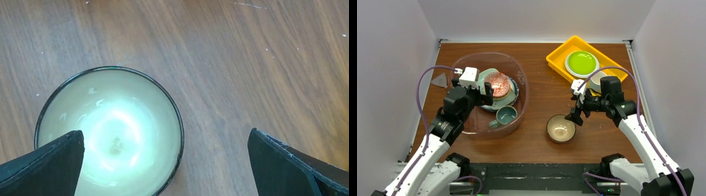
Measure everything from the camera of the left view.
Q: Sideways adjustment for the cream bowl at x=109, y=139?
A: left 0.061 m
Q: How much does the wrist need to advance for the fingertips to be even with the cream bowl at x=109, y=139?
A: 0.083 m
